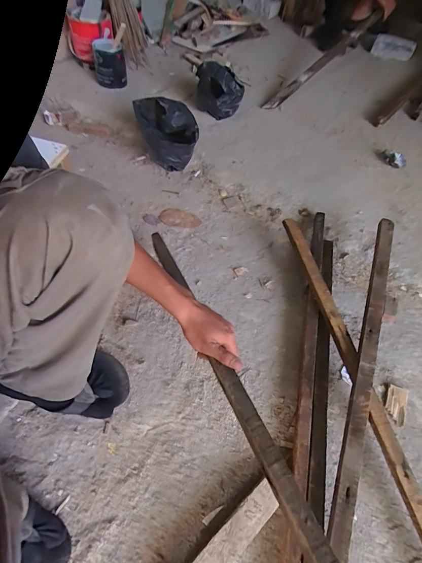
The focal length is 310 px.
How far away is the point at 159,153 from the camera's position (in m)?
0.903

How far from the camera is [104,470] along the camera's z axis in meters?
0.550

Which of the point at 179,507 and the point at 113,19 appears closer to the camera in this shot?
the point at 179,507

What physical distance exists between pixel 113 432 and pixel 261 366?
322mm

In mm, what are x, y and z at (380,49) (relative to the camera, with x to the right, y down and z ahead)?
(954, -1308, 1748)

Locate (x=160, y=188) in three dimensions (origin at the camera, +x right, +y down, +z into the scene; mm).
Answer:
(-155, -282, 941)

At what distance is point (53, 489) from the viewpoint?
523 millimetres

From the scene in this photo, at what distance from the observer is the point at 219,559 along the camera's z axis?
462mm

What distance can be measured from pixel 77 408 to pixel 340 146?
1184 mm

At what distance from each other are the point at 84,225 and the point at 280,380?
54.1 centimetres

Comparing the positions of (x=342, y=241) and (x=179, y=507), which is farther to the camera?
(x=342, y=241)

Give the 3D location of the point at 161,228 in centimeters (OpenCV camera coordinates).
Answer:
(-13.5, -14.5, 84.9)

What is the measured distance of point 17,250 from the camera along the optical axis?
246 mm

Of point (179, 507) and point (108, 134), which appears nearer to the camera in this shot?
point (179, 507)

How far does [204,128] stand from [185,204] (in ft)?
1.060

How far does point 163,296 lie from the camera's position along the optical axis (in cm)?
47.8

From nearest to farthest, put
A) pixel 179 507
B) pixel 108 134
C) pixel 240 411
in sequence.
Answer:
pixel 240 411 < pixel 179 507 < pixel 108 134

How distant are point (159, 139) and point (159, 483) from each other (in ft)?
2.715

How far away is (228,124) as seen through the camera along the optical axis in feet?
3.675

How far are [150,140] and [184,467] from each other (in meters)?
0.819

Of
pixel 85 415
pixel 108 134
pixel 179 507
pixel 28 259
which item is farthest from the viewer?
pixel 108 134

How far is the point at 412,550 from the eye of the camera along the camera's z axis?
1.702 feet

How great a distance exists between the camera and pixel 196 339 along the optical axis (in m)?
0.478
